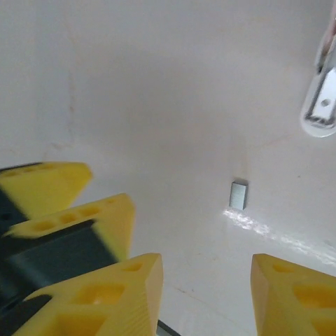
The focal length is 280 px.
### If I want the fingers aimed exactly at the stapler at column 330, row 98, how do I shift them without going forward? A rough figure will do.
76mm to the right; 35mm up

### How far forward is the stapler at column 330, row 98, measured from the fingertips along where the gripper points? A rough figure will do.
101mm

